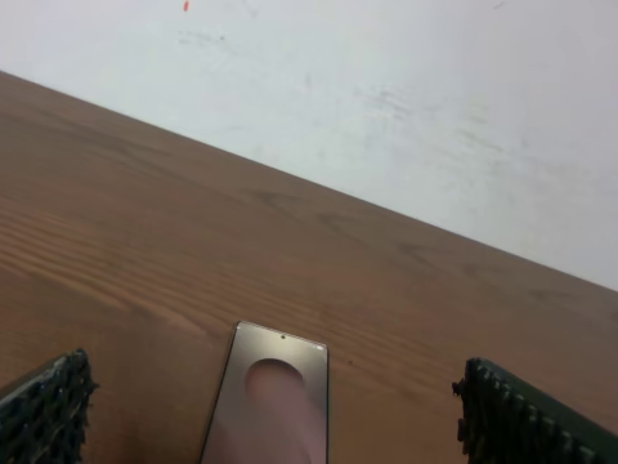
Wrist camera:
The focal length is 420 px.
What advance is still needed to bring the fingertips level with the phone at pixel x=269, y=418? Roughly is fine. 12 centimeters
